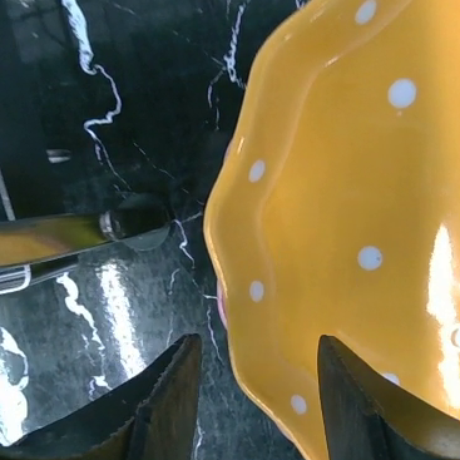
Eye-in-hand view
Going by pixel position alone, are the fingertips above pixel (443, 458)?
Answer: yes
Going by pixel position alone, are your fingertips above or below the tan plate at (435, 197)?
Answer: below
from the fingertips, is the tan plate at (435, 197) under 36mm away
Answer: no
